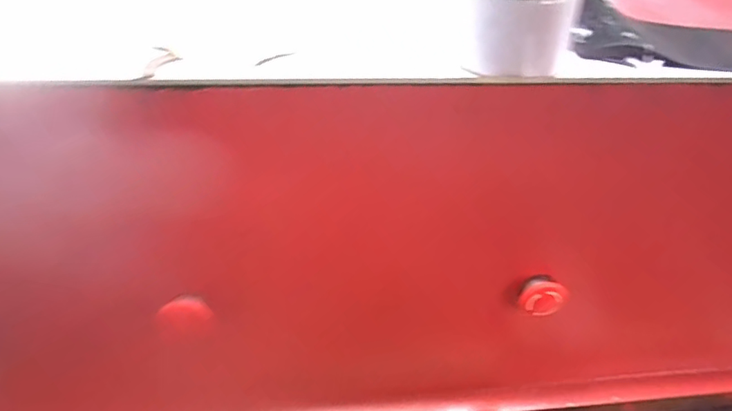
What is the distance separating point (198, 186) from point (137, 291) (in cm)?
12.1

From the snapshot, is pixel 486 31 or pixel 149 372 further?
pixel 149 372

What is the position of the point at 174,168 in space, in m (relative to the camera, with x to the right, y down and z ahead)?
(-0.191, -0.036, 0.550)

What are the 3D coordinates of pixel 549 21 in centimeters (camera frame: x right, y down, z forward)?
(11.7, -11.5, 31.9)

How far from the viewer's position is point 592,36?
1.306ft

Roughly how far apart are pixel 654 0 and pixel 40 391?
73.8 centimetres

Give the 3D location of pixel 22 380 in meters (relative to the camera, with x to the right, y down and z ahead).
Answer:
(-0.286, 0.148, 0.462)

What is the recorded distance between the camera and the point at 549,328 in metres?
0.56

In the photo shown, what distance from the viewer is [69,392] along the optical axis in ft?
1.57

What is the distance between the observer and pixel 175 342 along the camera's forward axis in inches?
20.38

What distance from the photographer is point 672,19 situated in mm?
563

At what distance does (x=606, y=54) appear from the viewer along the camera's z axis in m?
0.38

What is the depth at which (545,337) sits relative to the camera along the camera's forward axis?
566 millimetres

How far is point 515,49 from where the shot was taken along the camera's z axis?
0.34 meters

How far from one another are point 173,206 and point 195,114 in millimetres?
97

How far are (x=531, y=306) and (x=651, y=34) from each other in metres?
0.25

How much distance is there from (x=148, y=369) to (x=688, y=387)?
0.55 m

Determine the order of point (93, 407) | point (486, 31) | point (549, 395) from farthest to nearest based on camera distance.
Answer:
point (549, 395)
point (93, 407)
point (486, 31)

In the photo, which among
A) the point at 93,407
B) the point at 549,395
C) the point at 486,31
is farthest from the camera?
the point at 549,395

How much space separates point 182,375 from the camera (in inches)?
20.19

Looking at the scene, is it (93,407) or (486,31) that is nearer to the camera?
(486,31)

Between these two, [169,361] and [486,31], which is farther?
[169,361]

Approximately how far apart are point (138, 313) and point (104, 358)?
47 millimetres
